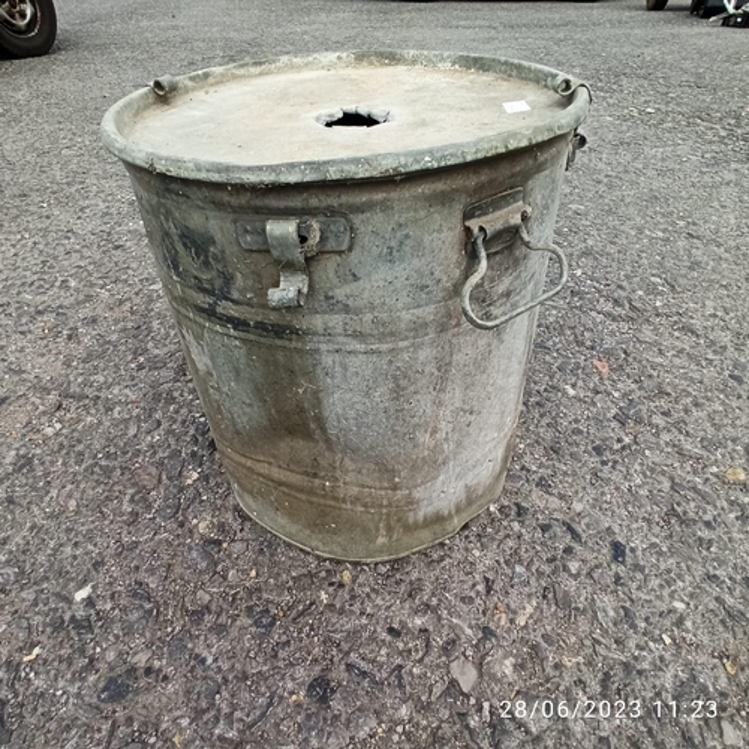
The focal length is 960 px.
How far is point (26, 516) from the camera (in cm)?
115.0
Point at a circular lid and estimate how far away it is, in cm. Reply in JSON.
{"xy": [340, 116], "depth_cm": 95.5}
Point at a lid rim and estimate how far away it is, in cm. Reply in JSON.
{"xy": [348, 164], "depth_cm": 72.2}
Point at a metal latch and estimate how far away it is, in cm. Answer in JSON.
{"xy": [294, 249], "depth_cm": 77.0}
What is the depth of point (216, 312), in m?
0.87
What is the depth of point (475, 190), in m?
0.78
